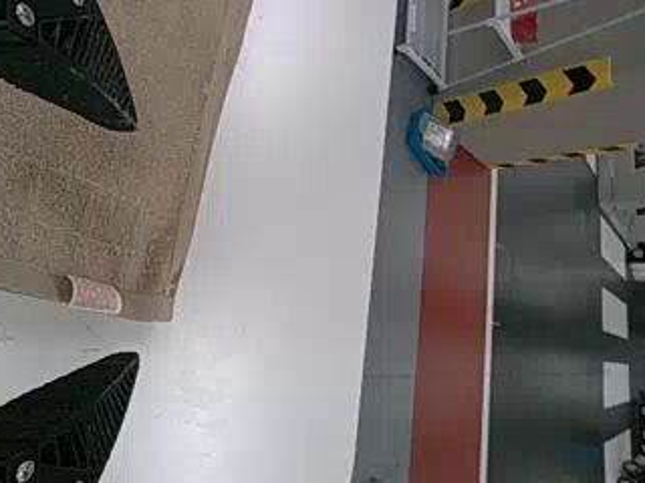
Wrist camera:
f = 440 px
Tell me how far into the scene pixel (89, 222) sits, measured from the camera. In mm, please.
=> 252 mm
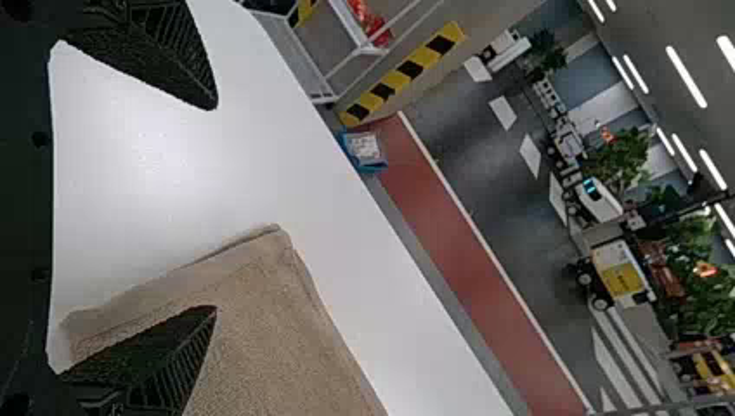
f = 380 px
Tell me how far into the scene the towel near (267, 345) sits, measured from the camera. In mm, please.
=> 255 mm
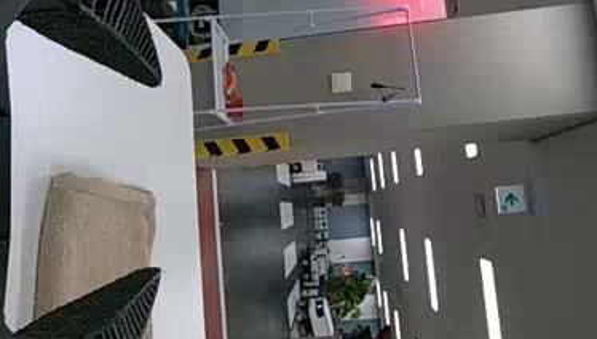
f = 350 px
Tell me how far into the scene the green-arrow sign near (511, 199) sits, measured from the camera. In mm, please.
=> 2861 mm
